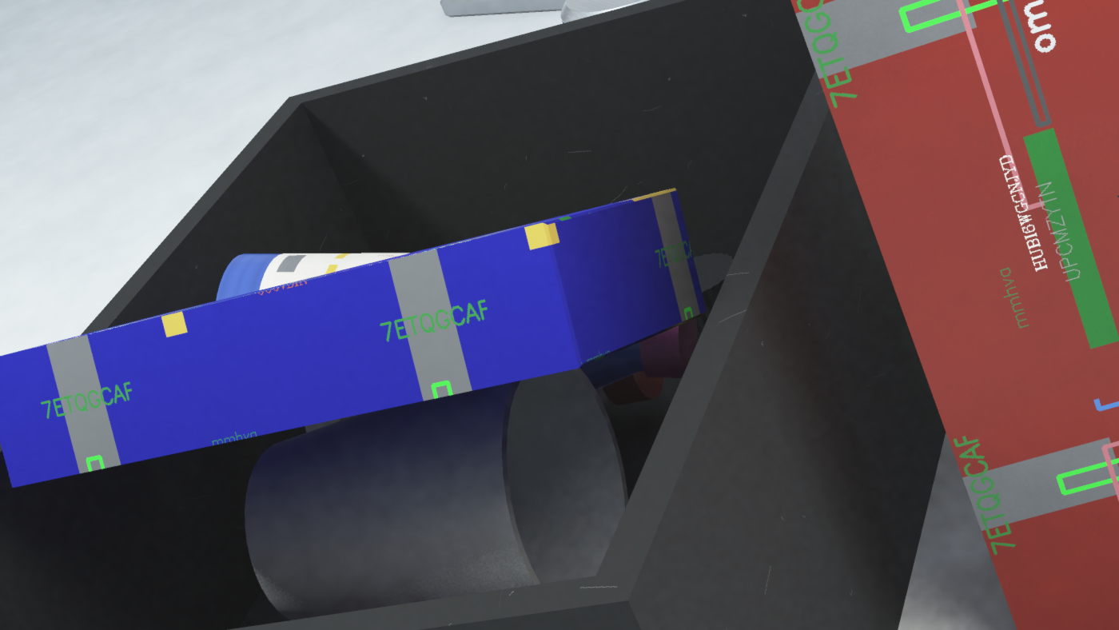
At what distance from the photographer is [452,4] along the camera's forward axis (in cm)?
131.5

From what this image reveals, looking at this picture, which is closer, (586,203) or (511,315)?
(511,315)

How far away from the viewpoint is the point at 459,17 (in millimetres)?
1320

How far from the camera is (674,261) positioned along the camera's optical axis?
0.629m

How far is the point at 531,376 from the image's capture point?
56.5cm

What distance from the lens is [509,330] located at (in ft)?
1.855

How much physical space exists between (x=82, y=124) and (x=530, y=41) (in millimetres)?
687

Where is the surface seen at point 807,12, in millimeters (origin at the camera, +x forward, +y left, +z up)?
(507, -58, 71)

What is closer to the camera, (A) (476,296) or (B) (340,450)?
(A) (476,296)

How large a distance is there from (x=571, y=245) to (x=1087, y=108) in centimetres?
13.7

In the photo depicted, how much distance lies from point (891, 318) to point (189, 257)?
25.8 cm

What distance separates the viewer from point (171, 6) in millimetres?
1632

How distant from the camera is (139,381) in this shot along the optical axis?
2.020 feet

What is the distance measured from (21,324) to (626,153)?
1.429 feet

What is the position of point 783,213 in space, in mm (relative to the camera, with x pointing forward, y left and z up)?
(600, -62, 28)

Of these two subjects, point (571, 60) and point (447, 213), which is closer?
point (571, 60)

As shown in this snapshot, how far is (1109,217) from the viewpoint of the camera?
1.721 feet

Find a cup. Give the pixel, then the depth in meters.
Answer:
(438, 499), 0.642 meters
